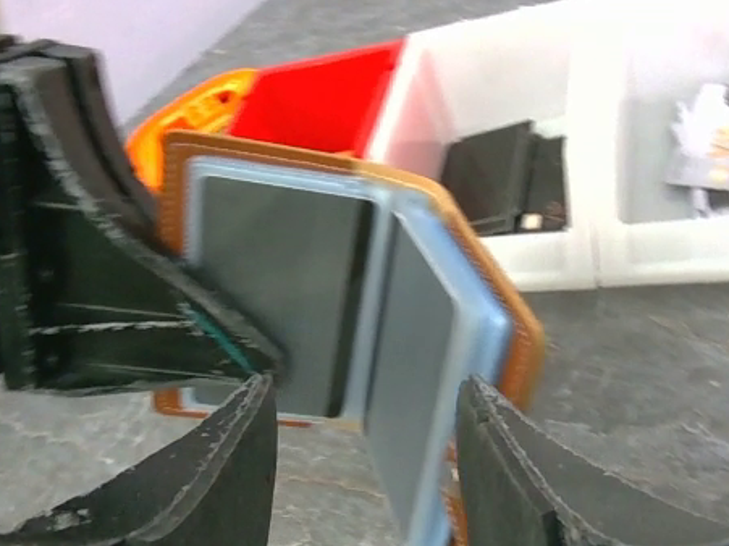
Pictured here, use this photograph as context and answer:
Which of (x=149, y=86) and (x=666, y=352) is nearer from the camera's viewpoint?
(x=666, y=352)

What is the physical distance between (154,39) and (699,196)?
25.91 inches

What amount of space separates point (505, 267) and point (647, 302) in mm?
74

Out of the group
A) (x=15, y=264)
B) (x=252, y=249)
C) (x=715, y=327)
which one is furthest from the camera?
(x=715, y=327)

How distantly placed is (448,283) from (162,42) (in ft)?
2.485

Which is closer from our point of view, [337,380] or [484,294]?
[484,294]

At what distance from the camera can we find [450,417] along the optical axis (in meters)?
0.173

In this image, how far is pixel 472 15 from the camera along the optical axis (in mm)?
614

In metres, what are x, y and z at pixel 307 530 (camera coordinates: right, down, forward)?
(-0.028, 0.127, 0.339)

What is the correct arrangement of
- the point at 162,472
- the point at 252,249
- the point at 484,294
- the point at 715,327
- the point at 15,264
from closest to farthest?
the point at 162,472 → the point at 484,294 → the point at 15,264 → the point at 252,249 → the point at 715,327

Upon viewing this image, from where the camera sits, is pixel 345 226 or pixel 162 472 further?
pixel 345 226

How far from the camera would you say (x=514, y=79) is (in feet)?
1.497

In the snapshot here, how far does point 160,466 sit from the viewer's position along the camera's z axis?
9.4 cm

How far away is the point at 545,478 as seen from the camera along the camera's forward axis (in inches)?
3.46

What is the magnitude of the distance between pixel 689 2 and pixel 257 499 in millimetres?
396

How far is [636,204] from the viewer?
0.392m

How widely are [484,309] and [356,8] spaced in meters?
0.613

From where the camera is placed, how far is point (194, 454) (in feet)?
0.322

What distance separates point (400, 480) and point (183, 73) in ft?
2.157

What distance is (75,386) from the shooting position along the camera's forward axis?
22.1cm

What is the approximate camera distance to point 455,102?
478 mm

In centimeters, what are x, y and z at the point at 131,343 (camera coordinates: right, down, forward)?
(-7.5, 2.3, 22.6)

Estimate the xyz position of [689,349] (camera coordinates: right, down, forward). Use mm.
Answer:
(153, 36, 325)
